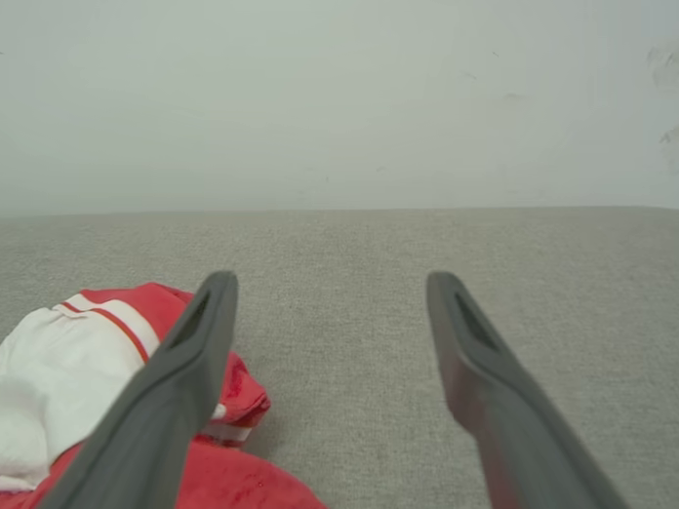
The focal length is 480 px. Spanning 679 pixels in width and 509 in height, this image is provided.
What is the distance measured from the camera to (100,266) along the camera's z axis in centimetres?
40.5

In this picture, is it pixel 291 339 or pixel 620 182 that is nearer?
pixel 291 339

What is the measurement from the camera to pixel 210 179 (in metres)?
0.66

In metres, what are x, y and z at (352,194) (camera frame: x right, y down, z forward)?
(0.017, -0.083, 0.657)

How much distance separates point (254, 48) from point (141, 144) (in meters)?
0.21

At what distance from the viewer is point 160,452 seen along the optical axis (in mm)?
68

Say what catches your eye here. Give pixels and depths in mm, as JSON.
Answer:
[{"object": "garment", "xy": [45, 389], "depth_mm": 201}]

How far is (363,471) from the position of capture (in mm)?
236

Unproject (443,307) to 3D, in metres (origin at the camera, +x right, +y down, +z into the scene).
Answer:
(0.021, 0.011, 0.096)

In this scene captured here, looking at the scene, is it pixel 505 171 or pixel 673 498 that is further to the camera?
pixel 505 171

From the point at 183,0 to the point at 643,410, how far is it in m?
0.59

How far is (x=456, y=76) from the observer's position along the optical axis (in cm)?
56.7

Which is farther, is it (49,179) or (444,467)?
(49,179)

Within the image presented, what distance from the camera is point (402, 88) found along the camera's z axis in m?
0.58

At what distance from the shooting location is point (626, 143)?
59.2cm

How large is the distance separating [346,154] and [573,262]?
0.33m

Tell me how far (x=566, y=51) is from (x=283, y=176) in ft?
1.23

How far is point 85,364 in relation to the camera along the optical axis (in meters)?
0.22
